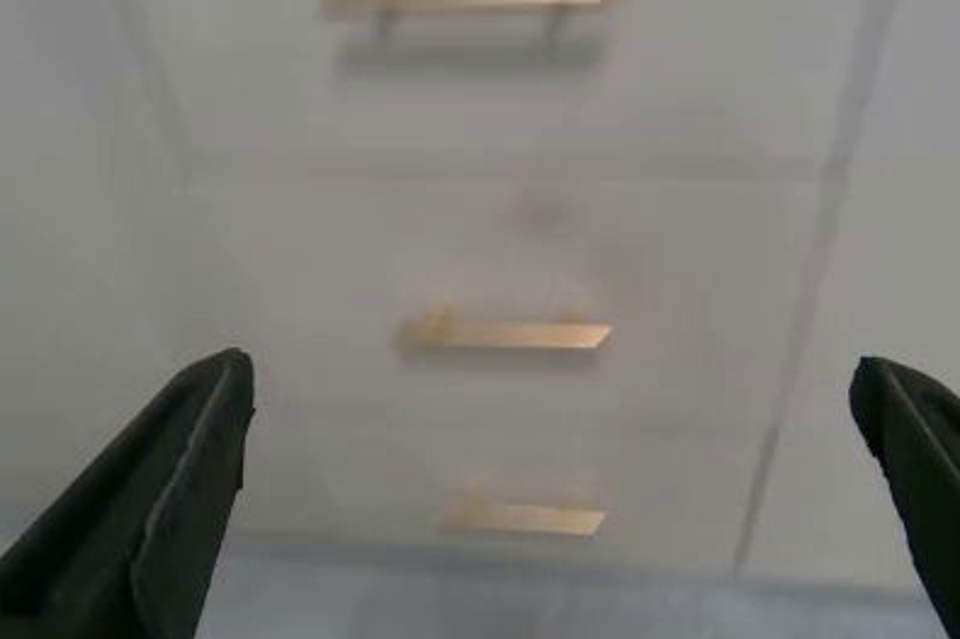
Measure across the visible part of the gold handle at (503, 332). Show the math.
True size ≈ 15.0 cm
Endpoints: (402, 326), (603, 338)
Size in the image = √((603 - 402)² + (338 - 326)²) = 201 px
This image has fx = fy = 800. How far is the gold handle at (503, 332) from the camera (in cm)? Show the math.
Distance from the camera = focal length × true size / size in the image = 800 × 15.0 / 201 = 59.7 cm
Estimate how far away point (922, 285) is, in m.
0.512
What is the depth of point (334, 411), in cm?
68.9
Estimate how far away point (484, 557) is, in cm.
87.9
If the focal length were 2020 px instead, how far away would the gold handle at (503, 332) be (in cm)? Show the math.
Distance from the camera = focal length × true size / size in the image = 2020 × 15.0 / 201 = 150.7 cm
